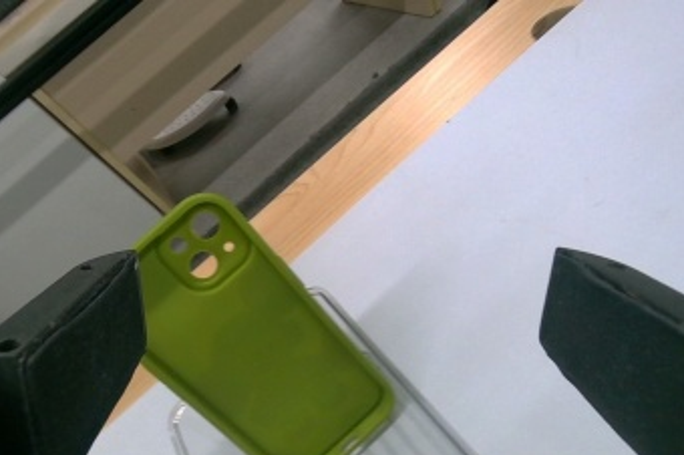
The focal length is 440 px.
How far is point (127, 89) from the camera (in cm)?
120.6
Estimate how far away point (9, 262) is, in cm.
124.6
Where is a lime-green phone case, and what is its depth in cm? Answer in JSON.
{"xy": [250, 353], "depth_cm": 21.2}
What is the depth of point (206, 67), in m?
1.281
